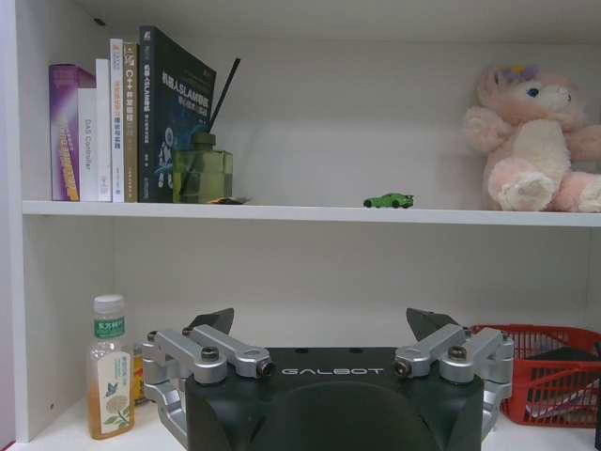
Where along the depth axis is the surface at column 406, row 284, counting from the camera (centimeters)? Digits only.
75.0

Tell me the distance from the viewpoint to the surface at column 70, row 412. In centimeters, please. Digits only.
60.8

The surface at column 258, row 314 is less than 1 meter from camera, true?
Yes

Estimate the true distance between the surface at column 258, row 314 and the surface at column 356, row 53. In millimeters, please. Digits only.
554

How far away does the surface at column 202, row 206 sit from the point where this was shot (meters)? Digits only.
0.500

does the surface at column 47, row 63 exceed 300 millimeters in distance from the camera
Yes

